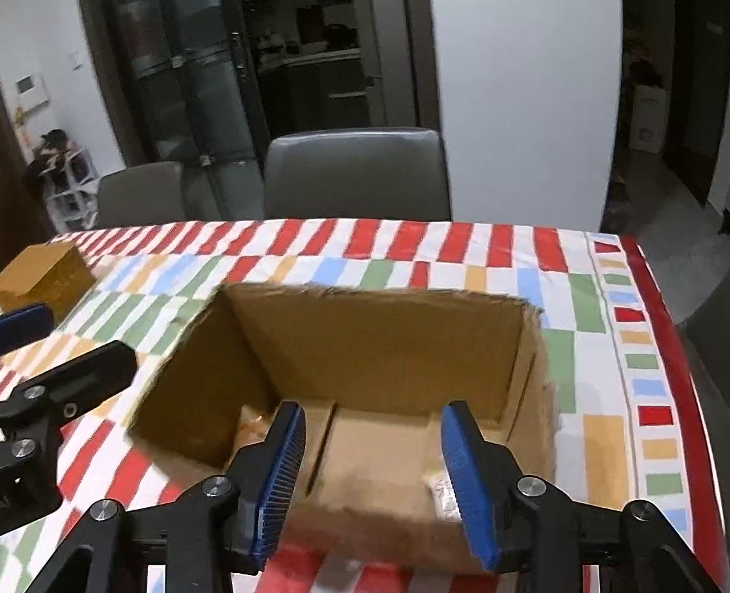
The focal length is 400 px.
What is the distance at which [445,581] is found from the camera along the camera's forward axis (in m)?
0.234

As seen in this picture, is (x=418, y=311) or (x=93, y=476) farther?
(x=93, y=476)

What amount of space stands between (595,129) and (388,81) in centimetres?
78.6

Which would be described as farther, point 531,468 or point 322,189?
point 322,189

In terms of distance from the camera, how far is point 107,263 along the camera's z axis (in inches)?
27.53

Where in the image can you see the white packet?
[441,494]

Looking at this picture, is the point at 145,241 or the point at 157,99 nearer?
the point at 145,241

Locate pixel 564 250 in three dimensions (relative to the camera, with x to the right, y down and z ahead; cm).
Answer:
(28.6, -6.8, 51.5)

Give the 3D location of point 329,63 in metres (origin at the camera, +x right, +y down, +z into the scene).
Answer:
(-0.305, -1.966, 2.925)

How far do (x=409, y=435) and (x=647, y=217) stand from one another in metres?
2.287

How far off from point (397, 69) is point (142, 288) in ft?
3.857

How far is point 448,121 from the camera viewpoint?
1.206 meters

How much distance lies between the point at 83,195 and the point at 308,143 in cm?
173.8

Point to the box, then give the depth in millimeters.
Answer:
(381,300), 263 millimeters

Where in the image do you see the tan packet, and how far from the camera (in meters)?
(256,421), 0.332 meters

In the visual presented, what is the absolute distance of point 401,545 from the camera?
0.184m

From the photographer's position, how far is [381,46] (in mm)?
1281

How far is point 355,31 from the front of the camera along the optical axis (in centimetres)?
288.4

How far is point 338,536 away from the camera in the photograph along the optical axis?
198 mm

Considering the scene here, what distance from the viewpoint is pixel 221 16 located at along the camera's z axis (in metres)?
1.218
